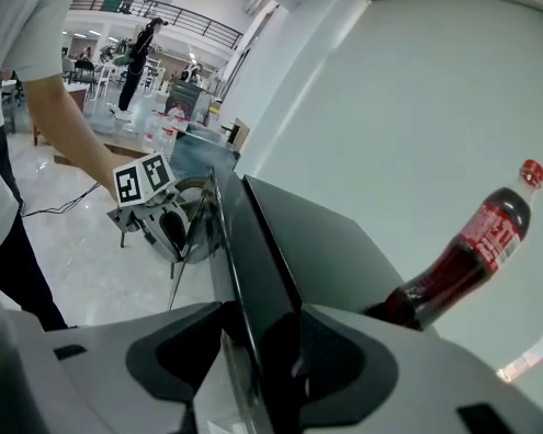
Estimate how far pixel (166, 88) lies from pixel (127, 172) in the physical scene. Reply in plain English. Answer: The distance of pixel (127, 172) from pixel (166, 88) is about 548.9 centimetres.
Between pixel (127, 172) and pixel (300, 80), how much farther out is the latter? Reply in plain English. Answer: In this image, pixel (300, 80) is behind pixel (127, 172) by roughly 84.1 centimetres.
Roughly how far is pixel (127, 217) from pixel (350, 242) in the actual scene? Reply in plain English. Answer: A string stretched from pixel (127, 217) to pixel (350, 242) would measure 35.6 centimetres.
camera to pixel (350, 242) distance pls
Reply in plain English. Answer: From where the picture was taken, pixel (350, 242) is about 20.6 centimetres away.
In terms of distance from the camera, by what margin does pixel (166, 88) exceed pixel (127, 217)? Reply in plain English. Answer: Pixel (166, 88) sits deeper in the scene than pixel (127, 217), by 320.6 centimetres.
Quick check: how far is pixel (184, 145) from pixel (300, 372)? Reply in plain English. Answer: Taking depth into account, pixel (184, 145) and pixel (300, 372) are 134.4 centimetres apart.
Depth estimate for pixel (300, 372), please. Reply in plain English. Answer: Measured from the camera, pixel (300, 372) is 7.4 centimetres away.
